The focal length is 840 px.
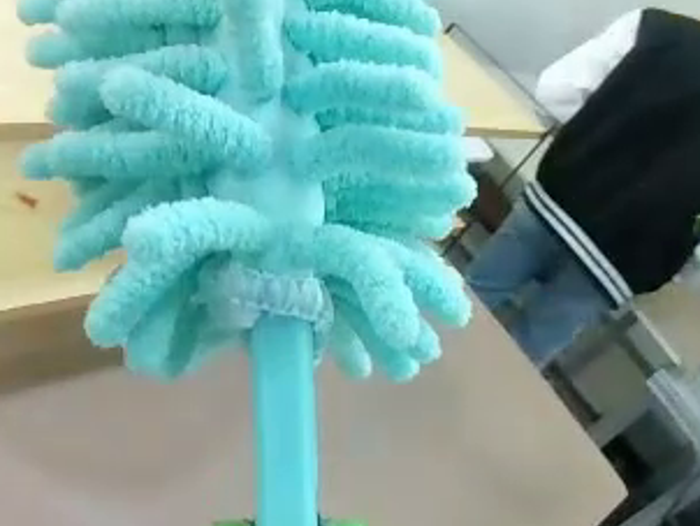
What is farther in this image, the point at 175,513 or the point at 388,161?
the point at 175,513

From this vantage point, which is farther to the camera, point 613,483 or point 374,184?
point 613,483

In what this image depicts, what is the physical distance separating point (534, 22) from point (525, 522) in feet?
9.399

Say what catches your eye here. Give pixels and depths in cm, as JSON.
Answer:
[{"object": "teal fluffy duster", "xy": [253, 70], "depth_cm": 12.0}]

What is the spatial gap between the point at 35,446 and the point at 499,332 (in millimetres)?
828

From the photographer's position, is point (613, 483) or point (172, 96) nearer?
point (172, 96)

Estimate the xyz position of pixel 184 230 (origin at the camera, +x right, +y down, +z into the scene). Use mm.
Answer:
(-22, -5, 113)

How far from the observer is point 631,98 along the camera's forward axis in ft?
5.607

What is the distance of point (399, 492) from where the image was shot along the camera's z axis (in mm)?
954

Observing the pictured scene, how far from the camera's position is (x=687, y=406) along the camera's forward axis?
6.697 ft

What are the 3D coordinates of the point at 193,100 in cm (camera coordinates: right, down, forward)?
(-2.2, -2.3, 11.6)

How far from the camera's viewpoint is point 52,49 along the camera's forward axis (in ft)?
0.423

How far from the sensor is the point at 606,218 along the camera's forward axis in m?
1.748

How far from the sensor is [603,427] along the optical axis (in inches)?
85.89

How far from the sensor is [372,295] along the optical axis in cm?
12.6

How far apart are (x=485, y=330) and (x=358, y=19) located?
1.232 m

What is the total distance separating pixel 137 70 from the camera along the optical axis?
0.115 meters

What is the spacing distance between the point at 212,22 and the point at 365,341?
0.184 ft
